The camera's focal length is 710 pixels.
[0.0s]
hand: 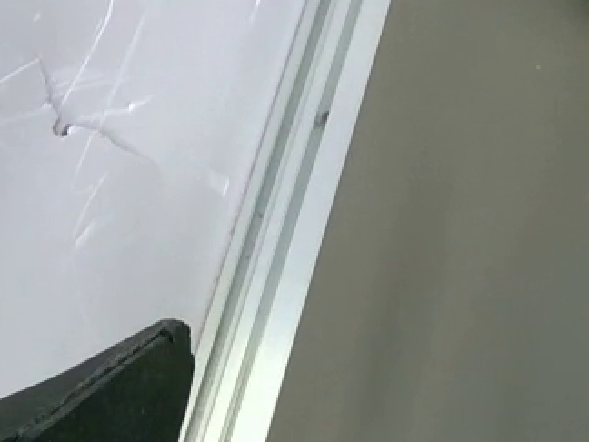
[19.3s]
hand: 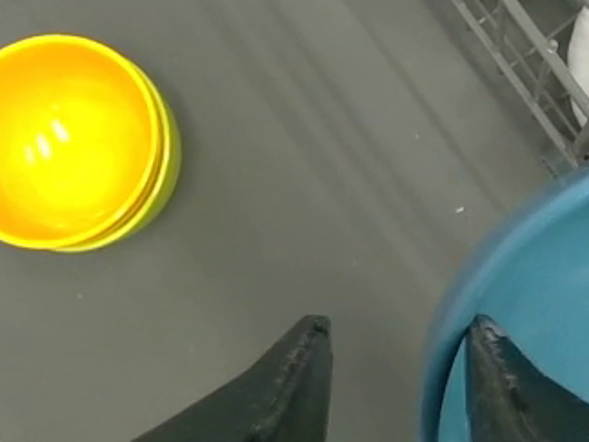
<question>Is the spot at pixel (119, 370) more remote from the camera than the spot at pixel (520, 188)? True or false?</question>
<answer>true</answer>
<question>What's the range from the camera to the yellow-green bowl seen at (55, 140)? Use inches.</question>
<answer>16.2</answer>
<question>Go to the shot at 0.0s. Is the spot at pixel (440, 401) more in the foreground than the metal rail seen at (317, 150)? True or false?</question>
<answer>true</answer>
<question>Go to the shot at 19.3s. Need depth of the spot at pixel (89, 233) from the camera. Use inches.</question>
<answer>14.6</answer>
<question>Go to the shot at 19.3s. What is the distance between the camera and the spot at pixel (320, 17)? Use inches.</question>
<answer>16.9</answer>
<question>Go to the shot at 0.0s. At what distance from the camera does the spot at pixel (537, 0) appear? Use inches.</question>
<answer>15.4</answer>
